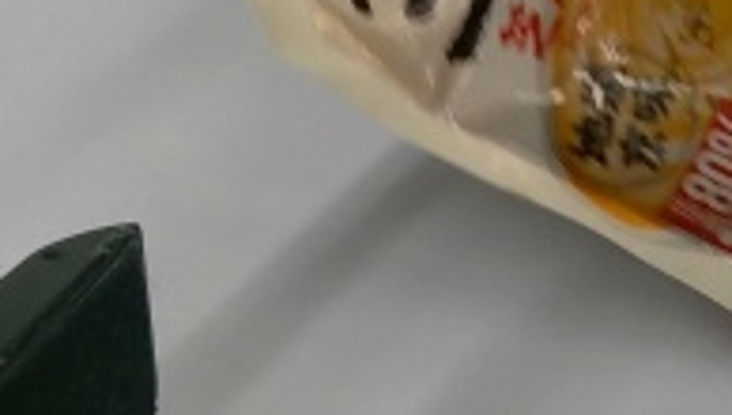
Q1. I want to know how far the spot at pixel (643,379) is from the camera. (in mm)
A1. 153 millimeters

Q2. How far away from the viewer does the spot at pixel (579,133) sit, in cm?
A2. 13.6 centimeters

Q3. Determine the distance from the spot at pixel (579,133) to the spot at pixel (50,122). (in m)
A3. 0.138 meters

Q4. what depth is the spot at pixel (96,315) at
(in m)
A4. 0.076 meters

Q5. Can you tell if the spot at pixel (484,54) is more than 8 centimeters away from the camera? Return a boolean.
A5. True

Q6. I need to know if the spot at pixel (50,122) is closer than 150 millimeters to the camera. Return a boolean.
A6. False

